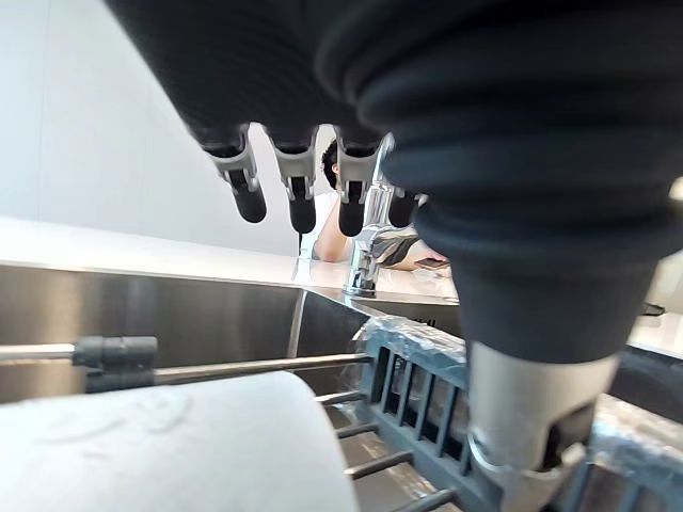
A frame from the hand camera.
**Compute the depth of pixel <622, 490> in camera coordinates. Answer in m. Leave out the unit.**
0.10

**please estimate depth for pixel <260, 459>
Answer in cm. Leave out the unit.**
7

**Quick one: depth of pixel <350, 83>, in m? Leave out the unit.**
0.06

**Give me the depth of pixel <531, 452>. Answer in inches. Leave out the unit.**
3

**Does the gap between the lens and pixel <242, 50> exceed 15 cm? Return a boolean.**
False

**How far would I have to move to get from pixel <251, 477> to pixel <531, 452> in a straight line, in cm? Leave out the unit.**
7

